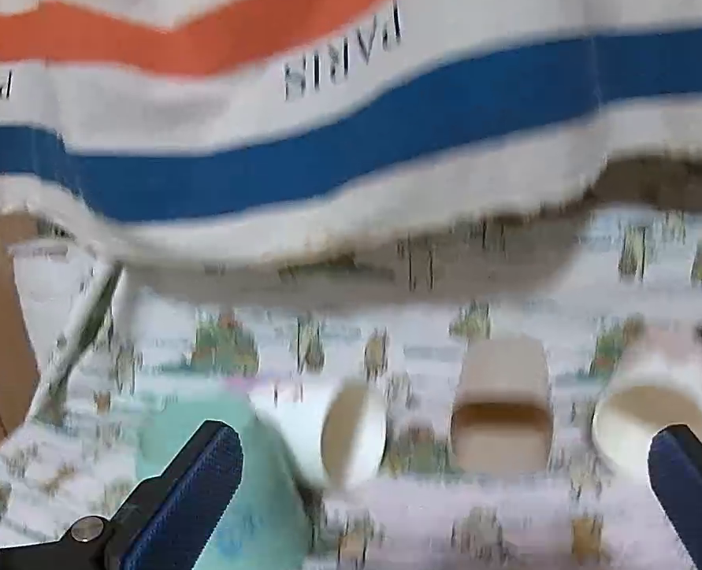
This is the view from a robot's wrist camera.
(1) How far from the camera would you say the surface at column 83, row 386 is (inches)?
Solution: Approx. 17.8 inches.
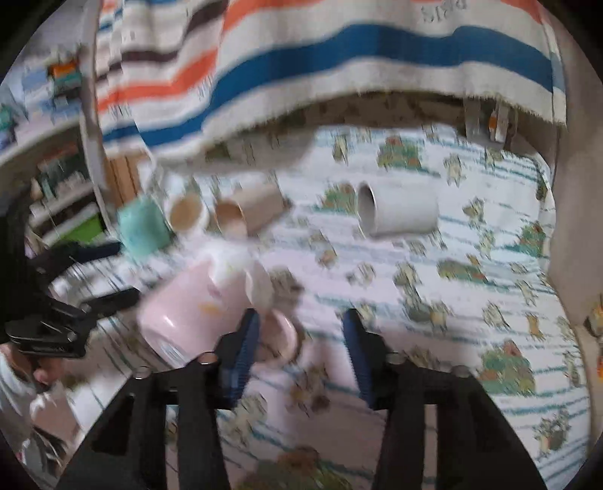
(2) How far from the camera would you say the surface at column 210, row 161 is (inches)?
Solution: Approx. 19.3 inches.
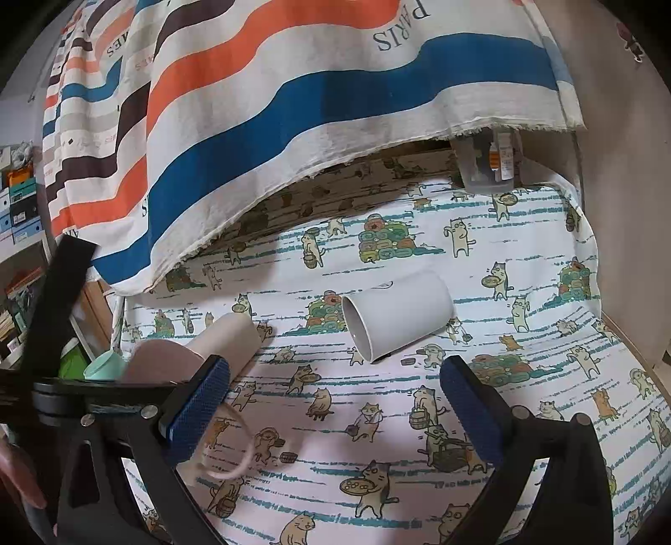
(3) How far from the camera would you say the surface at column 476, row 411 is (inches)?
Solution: Approx. 2.8 inches.
